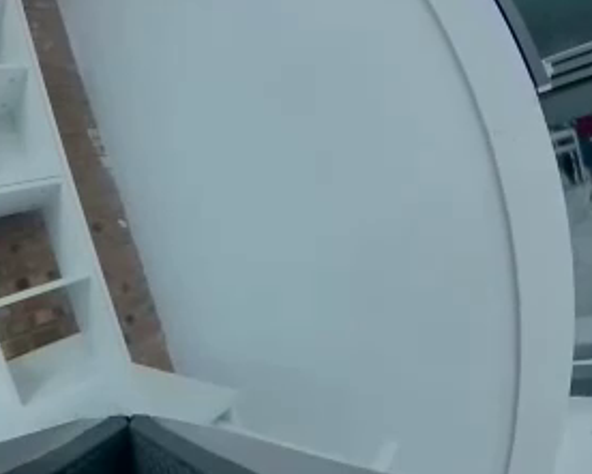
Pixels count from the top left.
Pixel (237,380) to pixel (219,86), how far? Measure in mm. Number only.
812
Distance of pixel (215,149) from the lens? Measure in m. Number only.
0.775
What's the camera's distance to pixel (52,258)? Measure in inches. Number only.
30.4
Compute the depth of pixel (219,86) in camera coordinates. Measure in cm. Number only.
72.6
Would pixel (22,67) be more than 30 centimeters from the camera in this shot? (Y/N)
Y
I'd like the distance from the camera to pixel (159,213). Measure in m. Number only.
0.930
